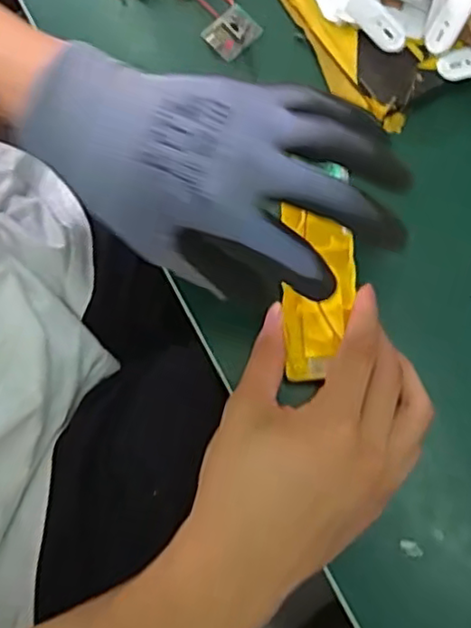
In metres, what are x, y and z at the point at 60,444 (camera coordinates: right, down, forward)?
(-0.112, 0.077, 0.467)

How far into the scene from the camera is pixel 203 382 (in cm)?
46.7

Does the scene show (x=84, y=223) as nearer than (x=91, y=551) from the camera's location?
No

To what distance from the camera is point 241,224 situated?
270 millimetres

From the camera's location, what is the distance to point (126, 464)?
449mm

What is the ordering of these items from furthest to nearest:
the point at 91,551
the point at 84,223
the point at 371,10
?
the point at 84,223 → the point at 91,551 → the point at 371,10

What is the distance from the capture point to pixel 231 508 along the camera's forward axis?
1.037 ft

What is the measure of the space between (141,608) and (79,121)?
21.8 cm

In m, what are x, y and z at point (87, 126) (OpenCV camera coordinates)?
(-0.067, -0.086, 0.285)

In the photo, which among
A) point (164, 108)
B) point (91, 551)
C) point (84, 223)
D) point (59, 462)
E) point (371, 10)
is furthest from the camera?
point (84, 223)

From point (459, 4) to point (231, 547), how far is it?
331mm

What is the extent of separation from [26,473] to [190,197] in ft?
0.798

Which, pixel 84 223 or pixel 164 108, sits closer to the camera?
pixel 164 108

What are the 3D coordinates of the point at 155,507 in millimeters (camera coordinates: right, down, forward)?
(-44, 108, 426)

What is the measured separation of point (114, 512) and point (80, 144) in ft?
0.782

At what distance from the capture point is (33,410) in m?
0.431

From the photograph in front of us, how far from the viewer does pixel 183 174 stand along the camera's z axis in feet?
0.878

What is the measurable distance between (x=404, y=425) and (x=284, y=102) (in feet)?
0.570

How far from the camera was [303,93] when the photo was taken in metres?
0.276

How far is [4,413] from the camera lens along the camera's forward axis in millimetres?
416

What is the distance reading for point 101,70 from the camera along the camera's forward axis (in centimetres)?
29.1

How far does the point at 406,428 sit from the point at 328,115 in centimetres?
16.4
